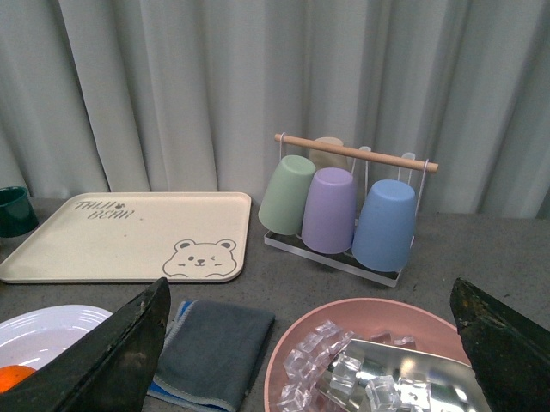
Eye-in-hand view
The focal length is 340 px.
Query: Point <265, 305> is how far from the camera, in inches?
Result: 18.5 inches.
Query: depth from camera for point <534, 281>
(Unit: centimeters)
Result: 51.0 centimeters.
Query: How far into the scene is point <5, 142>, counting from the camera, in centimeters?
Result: 66.4 centimeters.
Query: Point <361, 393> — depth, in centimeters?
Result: 28.4 centimeters.
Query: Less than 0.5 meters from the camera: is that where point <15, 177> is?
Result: Nope.
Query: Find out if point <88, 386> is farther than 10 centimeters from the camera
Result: Nope.
